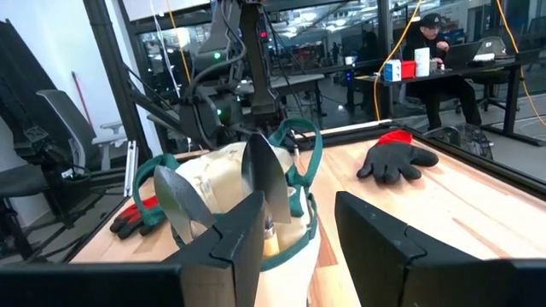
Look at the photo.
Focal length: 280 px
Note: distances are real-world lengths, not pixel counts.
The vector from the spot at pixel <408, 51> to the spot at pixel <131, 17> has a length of 3.29 m.
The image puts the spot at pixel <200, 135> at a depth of 0.40 m.
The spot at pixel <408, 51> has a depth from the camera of 2.88 m.
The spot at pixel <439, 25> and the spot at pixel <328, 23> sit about 1.39 m from each other.
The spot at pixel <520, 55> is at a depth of 2.90 m.
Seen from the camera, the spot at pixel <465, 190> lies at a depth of 0.47 m.
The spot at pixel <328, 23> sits 3.75 m from the camera.
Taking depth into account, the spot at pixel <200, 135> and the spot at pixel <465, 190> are 0.44 m apart.
